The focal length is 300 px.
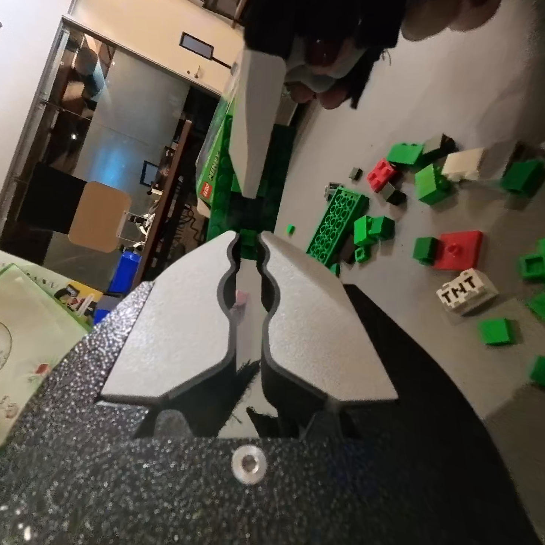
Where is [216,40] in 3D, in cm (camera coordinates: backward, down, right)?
(-362.2, -297.9, -73.7)

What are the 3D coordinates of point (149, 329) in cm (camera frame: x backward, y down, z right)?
(-7.7, 1.5, -3.3)

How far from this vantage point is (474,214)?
0.439 ft

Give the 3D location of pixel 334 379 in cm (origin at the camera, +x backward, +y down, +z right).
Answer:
(-7.0, 2.4, 1.3)

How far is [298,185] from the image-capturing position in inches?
11.86

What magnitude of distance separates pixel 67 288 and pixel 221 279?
0.41 metres

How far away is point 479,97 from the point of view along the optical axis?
5.79 inches

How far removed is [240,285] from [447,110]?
26.7cm

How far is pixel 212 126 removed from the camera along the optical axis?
0.49 meters

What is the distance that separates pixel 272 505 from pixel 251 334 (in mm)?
254

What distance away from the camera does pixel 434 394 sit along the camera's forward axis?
7.0cm

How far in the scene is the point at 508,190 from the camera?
119 millimetres

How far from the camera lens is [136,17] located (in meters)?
3.24

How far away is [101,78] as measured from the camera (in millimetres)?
3236

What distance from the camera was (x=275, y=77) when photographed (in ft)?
0.32

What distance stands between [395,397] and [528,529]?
24 mm

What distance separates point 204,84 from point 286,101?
3983mm
